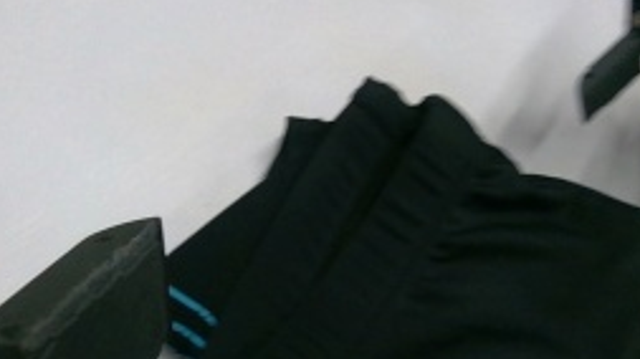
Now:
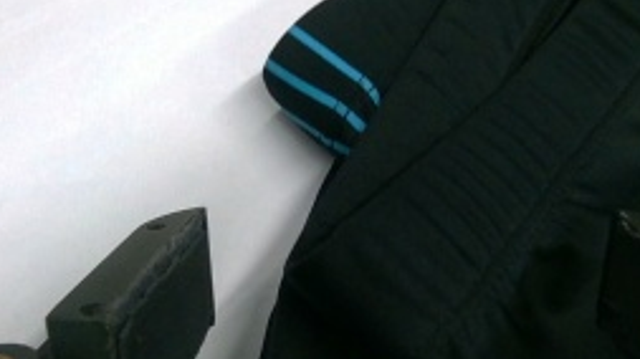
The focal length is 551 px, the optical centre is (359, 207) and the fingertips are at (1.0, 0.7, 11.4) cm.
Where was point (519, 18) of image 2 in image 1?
[318, 243]
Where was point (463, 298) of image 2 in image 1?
out of view
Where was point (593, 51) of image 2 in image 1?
[371, 260]
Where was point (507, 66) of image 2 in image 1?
[309, 282]
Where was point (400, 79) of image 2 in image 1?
[229, 305]
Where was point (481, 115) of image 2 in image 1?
[287, 326]
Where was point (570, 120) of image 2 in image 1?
[353, 316]
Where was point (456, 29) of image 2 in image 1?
[270, 260]
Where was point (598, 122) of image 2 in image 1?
[374, 314]
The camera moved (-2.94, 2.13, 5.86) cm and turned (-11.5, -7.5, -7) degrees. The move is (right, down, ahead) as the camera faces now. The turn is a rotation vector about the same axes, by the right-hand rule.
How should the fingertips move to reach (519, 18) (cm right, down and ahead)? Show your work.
In image 1: (318, 243)
Lens distortion: small
Without the rotation = (318, 243) rotated by (11.5, 7.5, 7) degrees = (393, 131)
Disparity in x = 393 - 519 = -126 px
Pixels from centre = 393 - 359 = 34 px
Depth = (focal length × move right - pixels from centre × move ahead) / disparity = (551 × (-2.94) - 34 × 5.86) / (-126) = (-1619.94 - 199.24) / (-126) = -1819.18 / (-126) = 14.4 cm
Right of the camera = (x - centre x) × depth / focal length = (519 - 359) × 14.4 / 551 = 4.2 cm
Down from the camera = (y - centre y) × depth / focal length = (18 - 207) × 14.4 / 551 = -4.9 cm
Offset = (right, down, depth) - fingertips = (4.2, -4.9, 14.4) - (1.0, 0.7, 11.4) = (3.2, -5.6, 3.0) cm
Between the fingers? no
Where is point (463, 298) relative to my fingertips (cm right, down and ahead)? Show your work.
In image 1: out of view, so can't triangulate
Depth ≈ 10.2 cm
Right of the camera = (x - centre x) × depth / focal length = (463 - 359) × 10.2 / 551 = 1.9 cm
Down from the camera = (y - centre y) × depth / focal length = (298 - 207) × 10.2 / 551 = 1.7 cm
Offset = (right, down, depth) - fingertips = (1.9, 1.7, 10.2) - (1.0, 0.7, 11.4) = (0.9, 1.0, -1.2) cm
Between the fingers? yes
